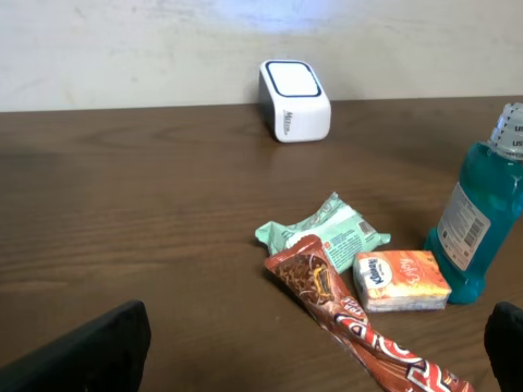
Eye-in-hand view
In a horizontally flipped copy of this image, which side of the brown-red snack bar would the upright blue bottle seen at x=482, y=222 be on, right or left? left
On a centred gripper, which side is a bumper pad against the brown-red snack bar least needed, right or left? left
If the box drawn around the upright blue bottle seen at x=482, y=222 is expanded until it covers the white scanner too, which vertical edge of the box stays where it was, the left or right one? right
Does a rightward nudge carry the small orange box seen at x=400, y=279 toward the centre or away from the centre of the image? away from the centre
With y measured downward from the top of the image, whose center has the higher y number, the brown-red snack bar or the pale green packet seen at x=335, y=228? the brown-red snack bar
